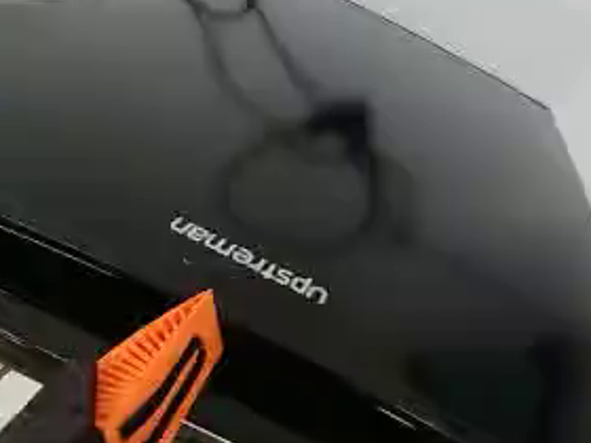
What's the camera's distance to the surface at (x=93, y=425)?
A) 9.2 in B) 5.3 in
B
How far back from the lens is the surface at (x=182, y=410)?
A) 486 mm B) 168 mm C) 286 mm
B
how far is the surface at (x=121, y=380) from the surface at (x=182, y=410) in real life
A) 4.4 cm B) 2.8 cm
B
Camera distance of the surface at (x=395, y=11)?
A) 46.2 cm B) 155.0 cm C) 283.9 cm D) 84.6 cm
D
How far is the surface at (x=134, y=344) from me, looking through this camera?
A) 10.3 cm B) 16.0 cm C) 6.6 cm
B
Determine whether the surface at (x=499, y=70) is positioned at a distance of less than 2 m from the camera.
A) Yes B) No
A
